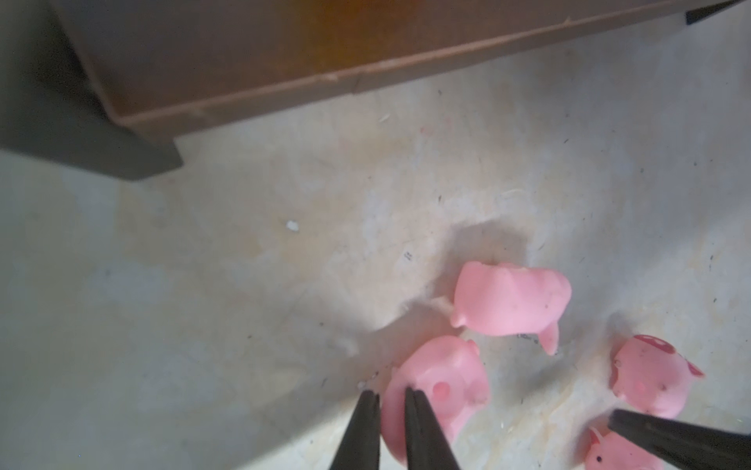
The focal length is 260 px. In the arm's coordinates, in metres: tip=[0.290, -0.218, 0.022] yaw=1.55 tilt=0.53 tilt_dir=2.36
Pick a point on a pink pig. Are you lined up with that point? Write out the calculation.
Pink pig: pixel (509, 299)
Where the gripper would land: (382, 394)
Gap right in the picture ≈ 0.042 m
Gap up in the picture ≈ 0.033 m
Picture right, in the arm's axes = (cos(yaw), sin(yaw)) = (cos(1.55), sin(1.55)) = (0.021, 1.000)
Picture up, in the arm's axes = (-sin(yaw), cos(yaw)) = (-1.000, 0.021)
Move = gap right · picture right + gap up · picture up = 0.042 · (0.021, 1.000) + 0.033 · (-1.000, 0.021) = (-0.032, 0.043) m
New position = tip + move = (0.290, -0.218) + (-0.032, 0.043) = (0.258, -0.175) m
Distance to move = √((-0.032)² + 0.043²) = 0.054 m
Lined up (within 0.02 m)? 0.054 ≥ 0.02, so no
